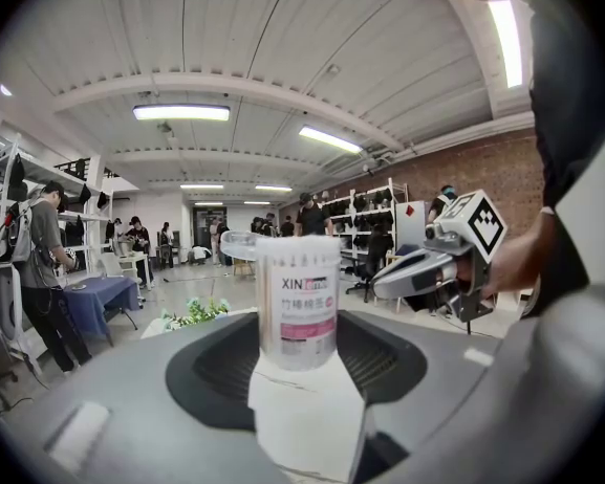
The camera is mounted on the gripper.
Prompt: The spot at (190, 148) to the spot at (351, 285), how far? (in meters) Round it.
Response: 4.34 meters

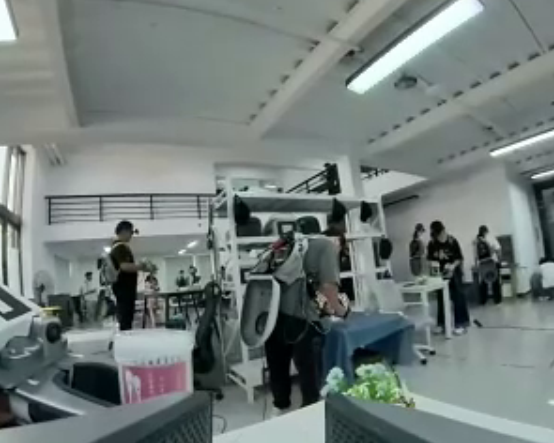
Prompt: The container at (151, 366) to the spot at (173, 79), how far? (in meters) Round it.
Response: 2.75 meters

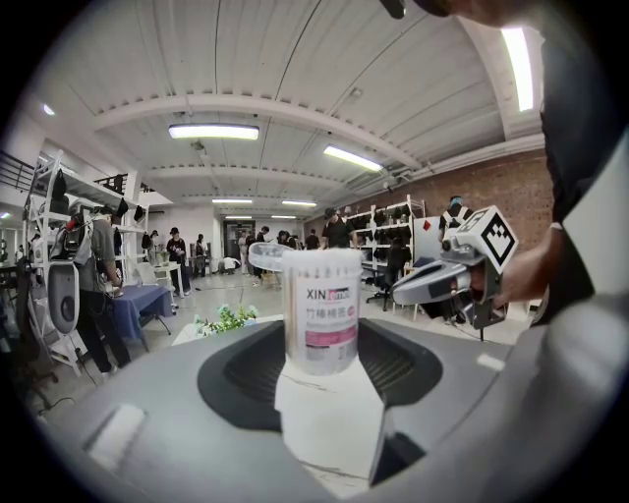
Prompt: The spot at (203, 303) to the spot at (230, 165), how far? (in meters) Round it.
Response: 3.00 meters

